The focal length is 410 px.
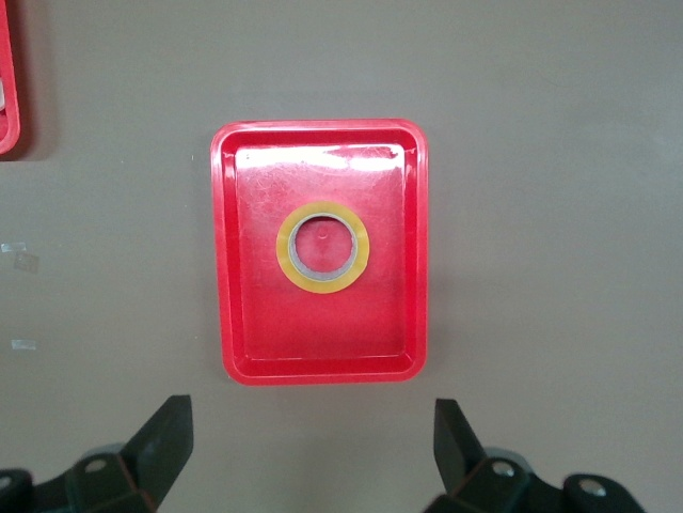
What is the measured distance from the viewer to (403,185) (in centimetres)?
53.7

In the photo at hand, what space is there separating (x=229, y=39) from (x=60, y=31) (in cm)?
20.7

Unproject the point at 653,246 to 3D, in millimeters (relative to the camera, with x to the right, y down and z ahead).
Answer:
(422, -16, 558)

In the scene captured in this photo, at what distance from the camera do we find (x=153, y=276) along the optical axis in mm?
546

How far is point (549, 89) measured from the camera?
0.53 metres

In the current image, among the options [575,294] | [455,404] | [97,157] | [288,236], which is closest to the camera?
[455,404]

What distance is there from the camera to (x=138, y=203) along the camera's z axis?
0.53 metres

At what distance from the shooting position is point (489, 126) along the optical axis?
1.748 ft

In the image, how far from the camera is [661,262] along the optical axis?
56.2 centimetres

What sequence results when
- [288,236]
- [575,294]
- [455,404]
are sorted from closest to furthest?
[455,404]
[288,236]
[575,294]

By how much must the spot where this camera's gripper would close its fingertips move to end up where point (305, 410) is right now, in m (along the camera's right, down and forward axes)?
(-0.043, 0.153, 0.411)

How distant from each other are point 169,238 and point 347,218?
0.24m

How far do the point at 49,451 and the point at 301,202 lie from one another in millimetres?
496

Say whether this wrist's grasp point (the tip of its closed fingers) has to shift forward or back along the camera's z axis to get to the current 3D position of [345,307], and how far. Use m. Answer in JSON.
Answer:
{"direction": "forward", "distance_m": 0.393}

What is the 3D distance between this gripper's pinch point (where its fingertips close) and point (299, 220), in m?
0.35

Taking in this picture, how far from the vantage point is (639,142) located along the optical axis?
0.54m

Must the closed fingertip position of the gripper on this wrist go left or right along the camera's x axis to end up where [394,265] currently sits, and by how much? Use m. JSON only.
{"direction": "right", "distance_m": 0.077}

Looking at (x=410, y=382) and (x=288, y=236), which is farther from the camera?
(x=410, y=382)

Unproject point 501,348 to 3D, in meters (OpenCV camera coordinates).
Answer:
(0.217, 0.126, 0.571)

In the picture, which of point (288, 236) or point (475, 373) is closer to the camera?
point (288, 236)

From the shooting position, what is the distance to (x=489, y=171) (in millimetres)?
540

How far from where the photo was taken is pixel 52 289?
0.54 m

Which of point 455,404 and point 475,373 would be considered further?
point 475,373

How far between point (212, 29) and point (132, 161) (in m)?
0.19

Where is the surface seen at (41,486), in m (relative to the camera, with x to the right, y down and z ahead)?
(-0.077, 0.058, 0.104)

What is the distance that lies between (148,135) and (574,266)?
1.931 feet

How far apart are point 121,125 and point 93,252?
16.9 cm
